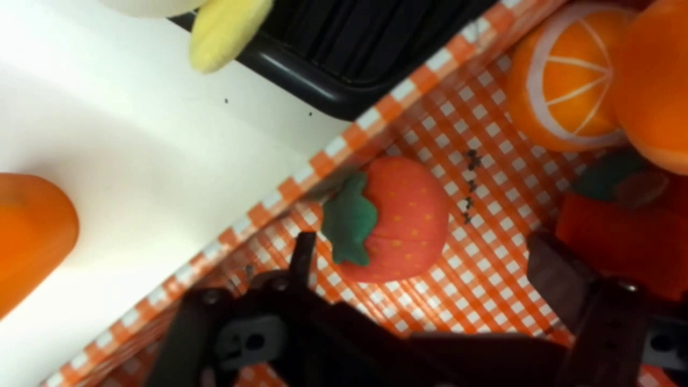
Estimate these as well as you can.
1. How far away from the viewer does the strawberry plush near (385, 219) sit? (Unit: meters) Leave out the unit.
0.143
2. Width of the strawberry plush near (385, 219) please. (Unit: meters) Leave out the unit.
0.048
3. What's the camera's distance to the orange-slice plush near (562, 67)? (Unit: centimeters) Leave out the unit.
14.2
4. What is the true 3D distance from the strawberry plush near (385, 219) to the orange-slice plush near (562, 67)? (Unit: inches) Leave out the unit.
3.3
